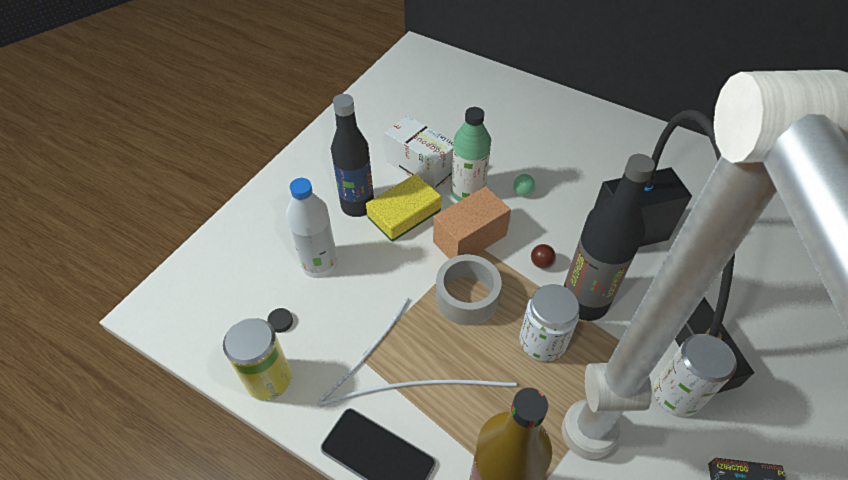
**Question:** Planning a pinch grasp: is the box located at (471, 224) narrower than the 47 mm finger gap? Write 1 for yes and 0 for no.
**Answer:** 0

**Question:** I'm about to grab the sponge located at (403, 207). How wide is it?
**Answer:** 79 mm

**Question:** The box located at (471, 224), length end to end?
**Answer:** 131 mm

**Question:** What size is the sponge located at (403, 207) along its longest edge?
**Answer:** 117 mm

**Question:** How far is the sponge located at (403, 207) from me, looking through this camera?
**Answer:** 988 mm

